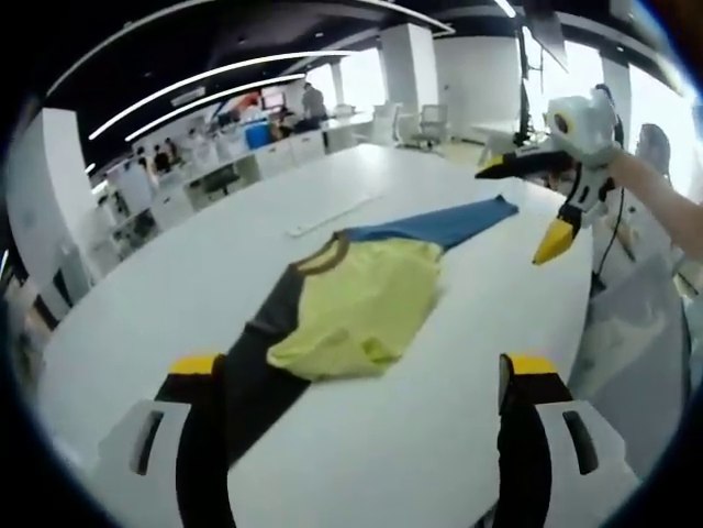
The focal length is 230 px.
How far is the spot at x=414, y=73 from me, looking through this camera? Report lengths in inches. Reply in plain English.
The spot at x=414, y=73 has a depth from the camera of 123.6 inches.
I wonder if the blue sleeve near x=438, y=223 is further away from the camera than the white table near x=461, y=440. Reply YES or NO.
YES
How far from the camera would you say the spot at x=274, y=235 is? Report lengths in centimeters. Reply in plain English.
Looking through the camera, the spot at x=274, y=235 is about 53.9 centimeters away.
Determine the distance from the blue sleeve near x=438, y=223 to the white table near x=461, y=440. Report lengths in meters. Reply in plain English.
distance from the blue sleeve near x=438, y=223 to the white table near x=461, y=440 is roughly 0.417 meters
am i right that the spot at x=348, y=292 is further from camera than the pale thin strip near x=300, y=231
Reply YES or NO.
NO
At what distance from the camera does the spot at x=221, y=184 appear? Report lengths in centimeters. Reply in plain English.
In this image, the depth of the spot at x=221, y=184 is roughly 264.0 centimeters.
